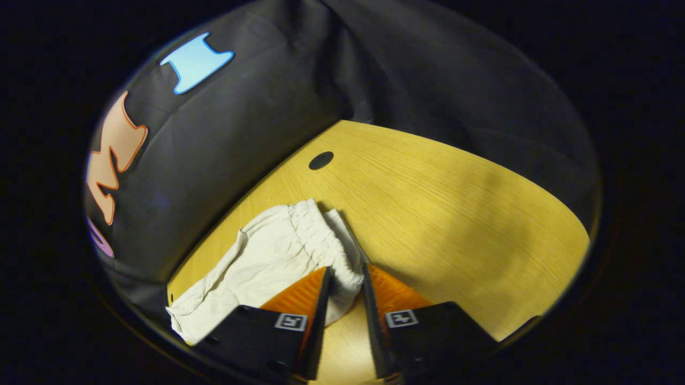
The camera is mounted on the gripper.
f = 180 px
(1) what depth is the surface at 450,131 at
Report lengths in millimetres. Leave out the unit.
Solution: 374
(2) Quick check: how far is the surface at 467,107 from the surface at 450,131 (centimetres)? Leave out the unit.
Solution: 10.8
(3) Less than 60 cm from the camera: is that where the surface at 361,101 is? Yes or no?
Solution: yes
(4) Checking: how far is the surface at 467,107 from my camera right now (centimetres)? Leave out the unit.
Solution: 27.5
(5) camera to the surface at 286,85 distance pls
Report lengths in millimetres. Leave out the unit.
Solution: 292
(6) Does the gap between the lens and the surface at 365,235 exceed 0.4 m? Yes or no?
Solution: no
